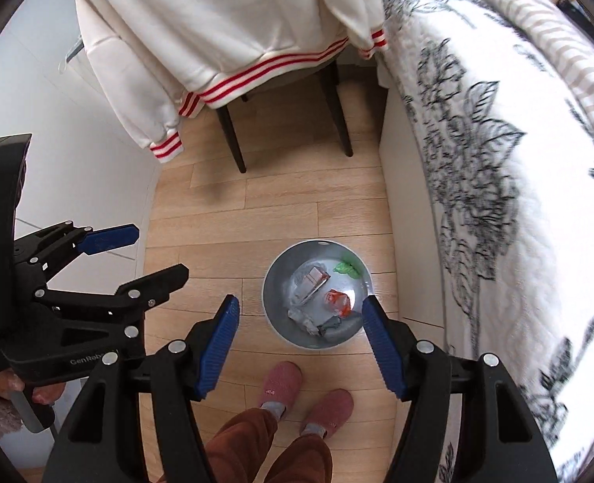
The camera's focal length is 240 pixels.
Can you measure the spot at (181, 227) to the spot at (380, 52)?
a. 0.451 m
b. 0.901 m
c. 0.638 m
b.
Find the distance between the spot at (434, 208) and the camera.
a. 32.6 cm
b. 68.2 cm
a.
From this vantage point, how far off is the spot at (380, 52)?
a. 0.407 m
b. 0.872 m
a.
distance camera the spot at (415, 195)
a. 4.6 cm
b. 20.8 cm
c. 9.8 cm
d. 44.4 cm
d.
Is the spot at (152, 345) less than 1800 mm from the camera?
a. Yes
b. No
a.
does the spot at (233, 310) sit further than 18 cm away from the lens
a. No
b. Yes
a.
